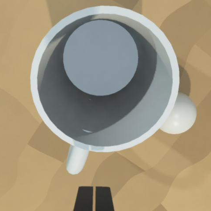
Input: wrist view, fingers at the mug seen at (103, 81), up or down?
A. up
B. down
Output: A. up
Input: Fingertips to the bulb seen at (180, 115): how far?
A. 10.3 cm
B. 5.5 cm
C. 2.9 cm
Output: A. 10.3 cm
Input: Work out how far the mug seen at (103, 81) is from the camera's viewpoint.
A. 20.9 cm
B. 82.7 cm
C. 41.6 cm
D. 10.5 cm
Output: A. 20.9 cm
